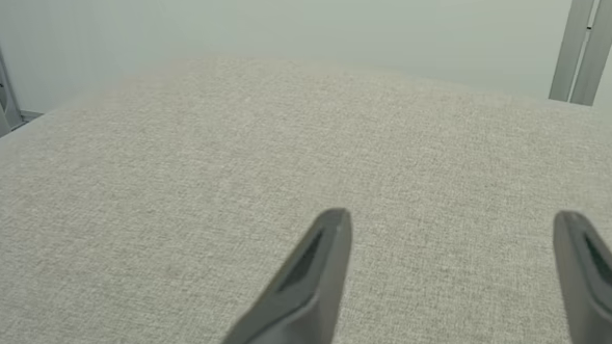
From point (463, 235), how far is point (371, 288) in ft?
0.215

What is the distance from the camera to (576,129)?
15.16 inches

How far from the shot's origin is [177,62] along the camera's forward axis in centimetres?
54.2

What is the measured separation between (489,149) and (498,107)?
9.4cm

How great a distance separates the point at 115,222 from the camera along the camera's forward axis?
1.003ft

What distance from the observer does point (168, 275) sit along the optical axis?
26.8 cm

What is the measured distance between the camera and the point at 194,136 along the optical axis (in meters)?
0.385

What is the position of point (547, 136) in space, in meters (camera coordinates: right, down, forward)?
(0.189, -0.030, 0.372)

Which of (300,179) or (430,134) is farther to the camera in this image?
(430,134)

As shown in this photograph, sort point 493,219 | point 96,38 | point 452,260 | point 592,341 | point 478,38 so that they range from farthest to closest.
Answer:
point 96,38
point 478,38
point 493,219
point 452,260
point 592,341

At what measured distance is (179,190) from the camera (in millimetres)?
327

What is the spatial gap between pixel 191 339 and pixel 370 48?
26.71 inches

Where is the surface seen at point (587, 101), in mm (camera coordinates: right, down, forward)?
(449, -119, 745)

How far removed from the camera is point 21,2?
1011mm

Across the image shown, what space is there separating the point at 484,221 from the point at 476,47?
1.852 feet

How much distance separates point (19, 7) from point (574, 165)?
100.0cm

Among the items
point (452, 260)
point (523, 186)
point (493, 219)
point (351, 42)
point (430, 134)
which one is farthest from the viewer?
point (351, 42)

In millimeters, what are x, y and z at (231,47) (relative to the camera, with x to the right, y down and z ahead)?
(-120, -210, 921)

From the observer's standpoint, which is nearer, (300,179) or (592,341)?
(592,341)

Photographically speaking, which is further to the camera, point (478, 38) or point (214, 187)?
point (478, 38)

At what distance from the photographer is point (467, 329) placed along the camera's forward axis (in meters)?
0.221

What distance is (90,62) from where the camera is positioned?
103.1cm

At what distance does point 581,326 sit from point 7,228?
0.309 meters
